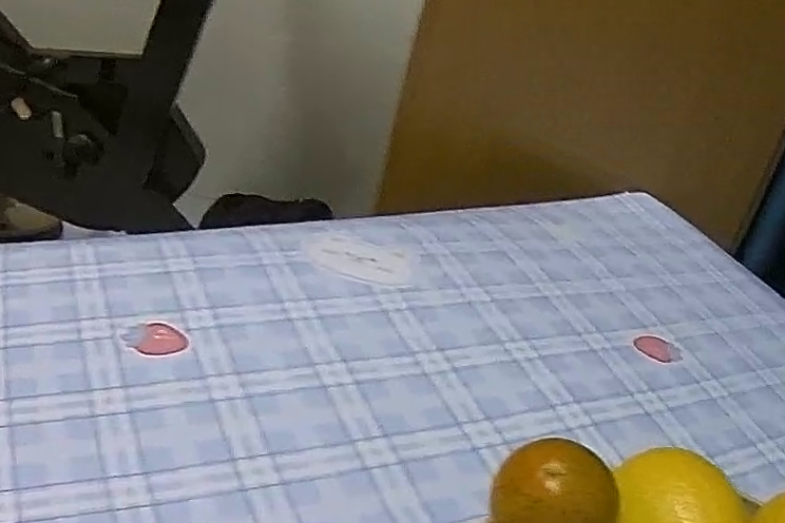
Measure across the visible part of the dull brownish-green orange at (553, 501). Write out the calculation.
Actual size ~ 4.1 cm
Edges: (490, 497), (617, 506)
Size in pixels = sqrt((617 - 490)**2 + (506 - 497)**2) = 127 px
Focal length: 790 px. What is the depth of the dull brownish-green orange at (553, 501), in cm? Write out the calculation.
Distance from the camera = focal length * actual size / size in pixels = 790 * 4.1 / 127 = 25.5 cm
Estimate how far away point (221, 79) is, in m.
1.15
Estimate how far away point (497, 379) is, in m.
0.34
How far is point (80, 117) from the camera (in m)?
0.88
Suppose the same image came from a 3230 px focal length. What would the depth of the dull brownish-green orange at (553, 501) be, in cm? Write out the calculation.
Distance from the camera = focal length * actual size / size in pixels = 3230 * 4.1 / 127 = 104.3 cm
